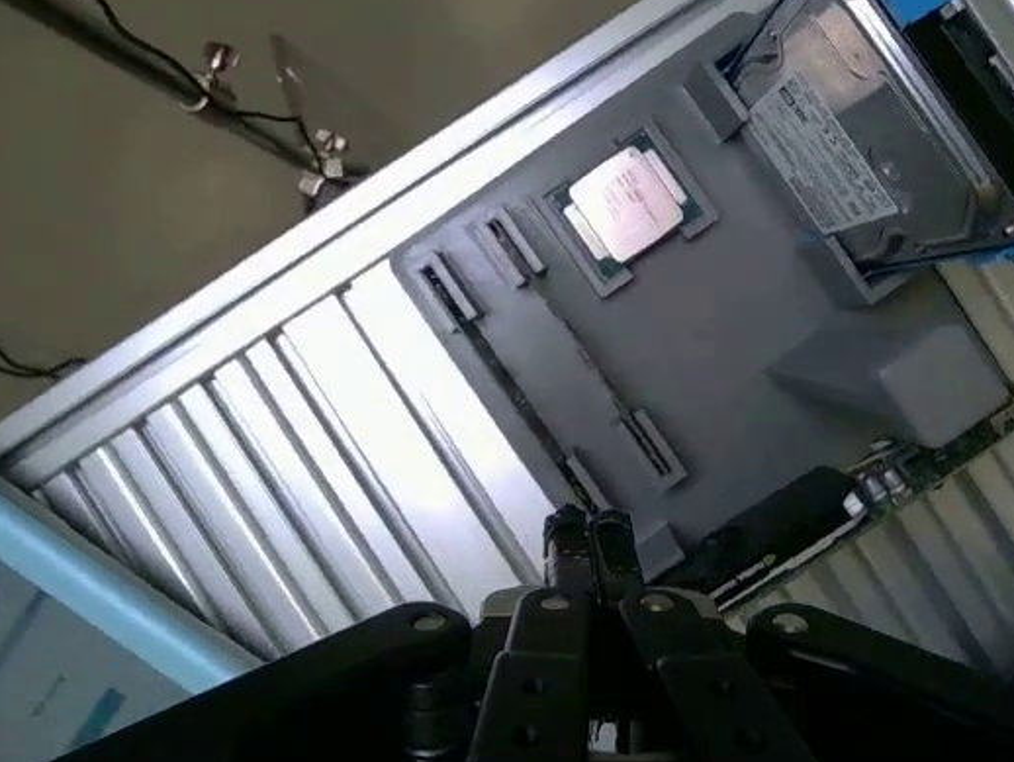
Input: I'm about to grab the processor chip located at [629, 200]. How wide is it (centimetres)? A rough figure will do. Reply in plain English.
Output: I'd estimate 5 cm.
Input: Identify whichever of the hard drive located at [907, 142] and the processor chip located at [629, 200] lies farther from the camera. Reply in plain English.
Output: The processor chip sits farther back.
